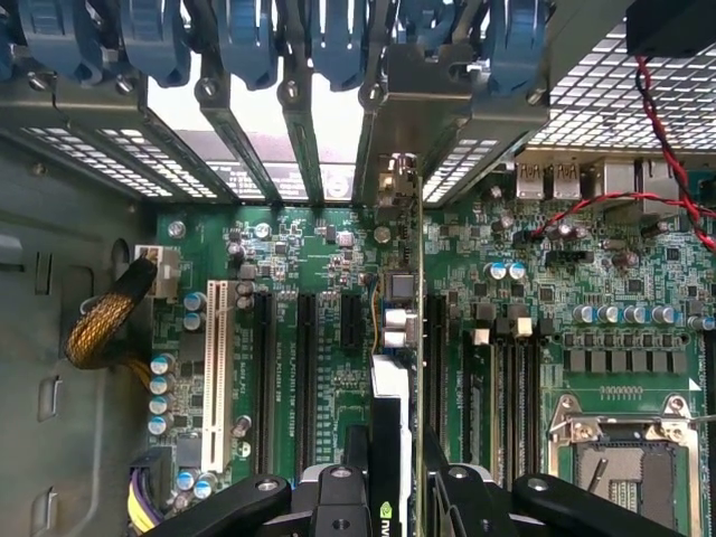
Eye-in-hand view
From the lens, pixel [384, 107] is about 0.111 m away.
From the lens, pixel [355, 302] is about 0.211 m away.
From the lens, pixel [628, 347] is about 0.218 m away.
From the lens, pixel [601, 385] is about 0.216 m away.
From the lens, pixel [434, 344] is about 0.211 m away.
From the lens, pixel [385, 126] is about 0.122 m away.
